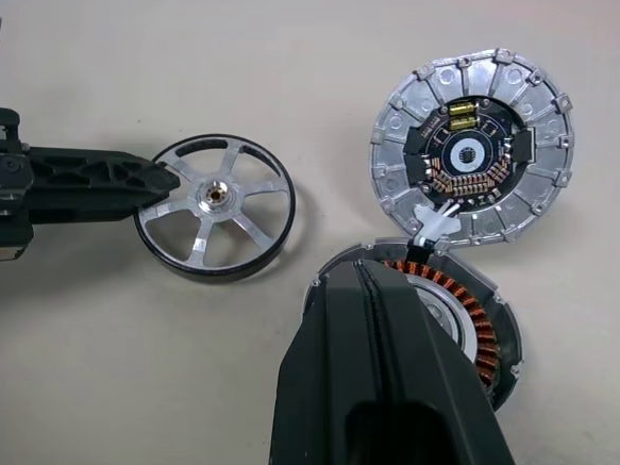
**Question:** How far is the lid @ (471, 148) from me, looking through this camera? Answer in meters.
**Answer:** 0.188 meters

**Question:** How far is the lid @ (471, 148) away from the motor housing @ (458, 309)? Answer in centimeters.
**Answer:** 7.2 centimeters

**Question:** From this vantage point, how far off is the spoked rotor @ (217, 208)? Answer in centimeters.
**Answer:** 21.3 centimeters

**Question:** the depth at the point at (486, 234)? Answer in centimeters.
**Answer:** 19.5 centimeters

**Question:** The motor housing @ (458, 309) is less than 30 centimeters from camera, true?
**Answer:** Yes

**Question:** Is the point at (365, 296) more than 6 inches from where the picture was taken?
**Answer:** No

